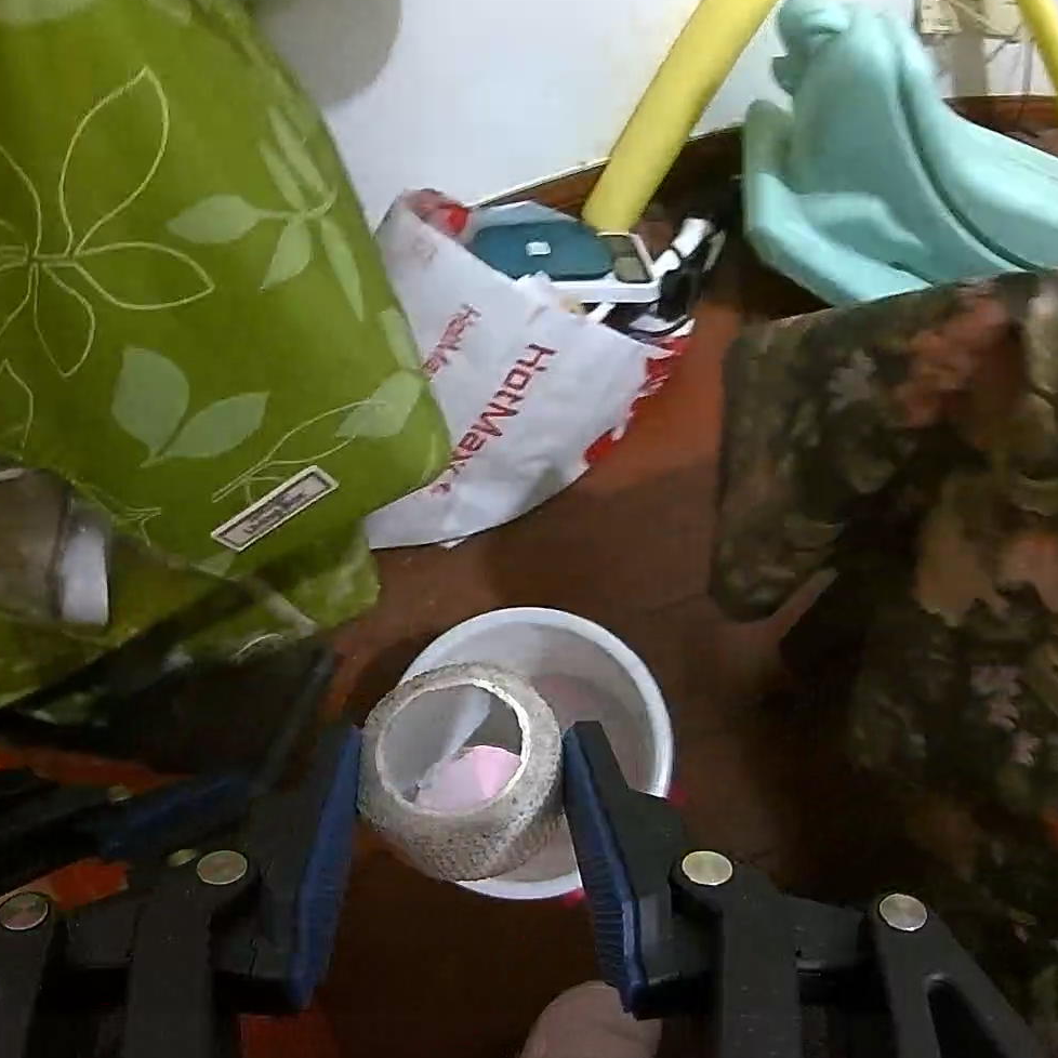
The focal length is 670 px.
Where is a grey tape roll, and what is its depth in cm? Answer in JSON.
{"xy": [463, 704], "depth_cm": 12.3}
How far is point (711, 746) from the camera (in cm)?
55.1
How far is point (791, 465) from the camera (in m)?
0.256
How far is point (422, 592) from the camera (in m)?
0.670
